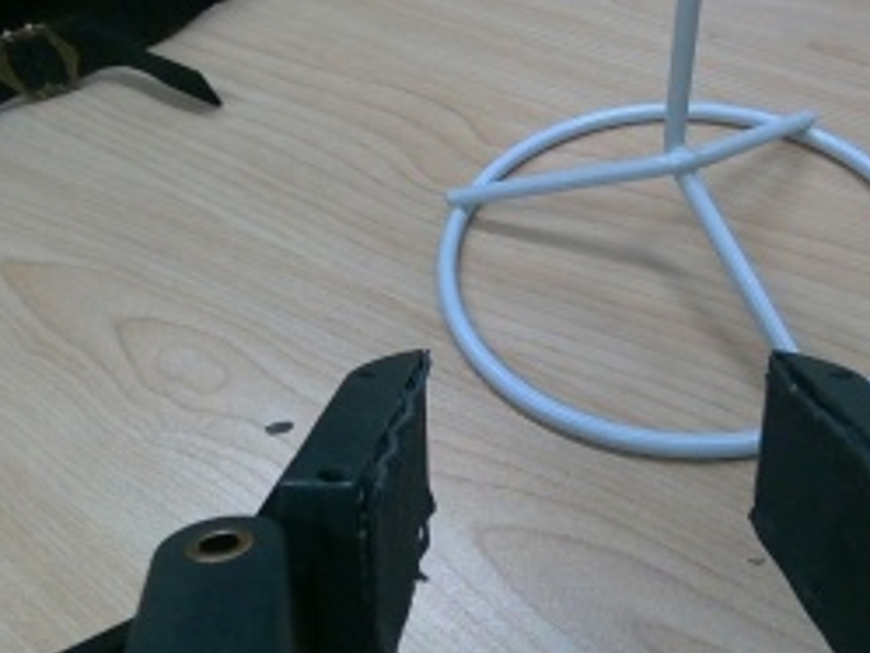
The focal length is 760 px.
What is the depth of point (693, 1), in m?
0.167
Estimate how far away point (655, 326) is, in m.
0.198
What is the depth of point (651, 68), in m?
0.276
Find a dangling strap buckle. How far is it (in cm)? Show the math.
Position in the image: (33, 68)
Edge pixels: (36, 26), (36, 99)
Span in the image = 99 - 26 = 73 px
True span ~ 2.7 cm
Depth = focal length * true span / span in the image = 760 * 2.7 / 73 = 28.1 cm
